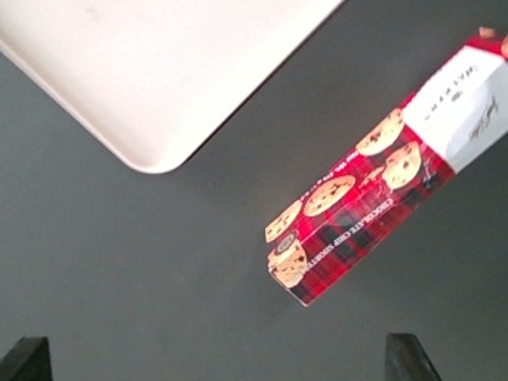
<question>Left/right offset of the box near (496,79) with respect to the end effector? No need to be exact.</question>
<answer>right by 17 centimetres</answer>
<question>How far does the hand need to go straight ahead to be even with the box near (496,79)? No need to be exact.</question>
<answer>about 23 centimetres</answer>
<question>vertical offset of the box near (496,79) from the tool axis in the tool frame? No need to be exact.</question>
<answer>up by 6 centimetres</answer>
